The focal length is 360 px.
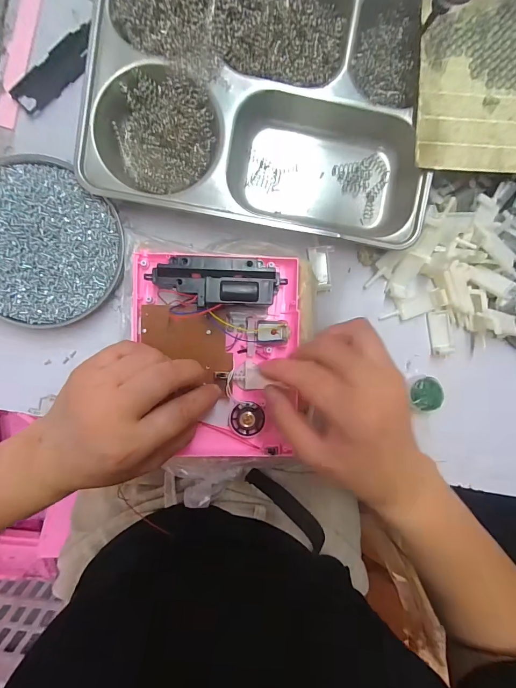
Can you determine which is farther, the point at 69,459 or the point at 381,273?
the point at 381,273

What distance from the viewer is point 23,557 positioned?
774 mm

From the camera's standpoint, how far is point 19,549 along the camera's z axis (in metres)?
0.769

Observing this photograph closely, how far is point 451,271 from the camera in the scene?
1.045 ft

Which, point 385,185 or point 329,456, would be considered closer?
point 329,456

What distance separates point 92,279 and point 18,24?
21.8 cm

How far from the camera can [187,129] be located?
0.953 feet

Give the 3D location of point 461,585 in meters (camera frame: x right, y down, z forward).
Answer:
(0.161, 0.191, 0.285)

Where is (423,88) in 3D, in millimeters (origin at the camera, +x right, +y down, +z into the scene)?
(132, -203, 287)

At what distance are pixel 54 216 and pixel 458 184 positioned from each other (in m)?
0.352

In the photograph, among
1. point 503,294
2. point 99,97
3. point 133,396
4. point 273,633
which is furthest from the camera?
point 273,633

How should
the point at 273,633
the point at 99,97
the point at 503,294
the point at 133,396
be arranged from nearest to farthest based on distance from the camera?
the point at 133,396
the point at 99,97
the point at 503,294
the point at 273,633

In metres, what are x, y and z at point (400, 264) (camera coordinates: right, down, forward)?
(0.128, -0.071, 0.323)

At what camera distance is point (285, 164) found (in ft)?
1.054

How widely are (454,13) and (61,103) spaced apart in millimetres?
326

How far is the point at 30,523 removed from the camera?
0.775 metres

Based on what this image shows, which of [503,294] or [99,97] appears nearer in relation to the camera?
[99,97]

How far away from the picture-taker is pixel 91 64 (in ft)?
0.889

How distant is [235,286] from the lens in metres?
0.263

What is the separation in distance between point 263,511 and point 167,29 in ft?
1.455

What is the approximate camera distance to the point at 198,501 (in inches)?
11.85

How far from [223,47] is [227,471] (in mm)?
340

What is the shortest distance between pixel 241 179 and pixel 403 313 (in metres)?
0.190
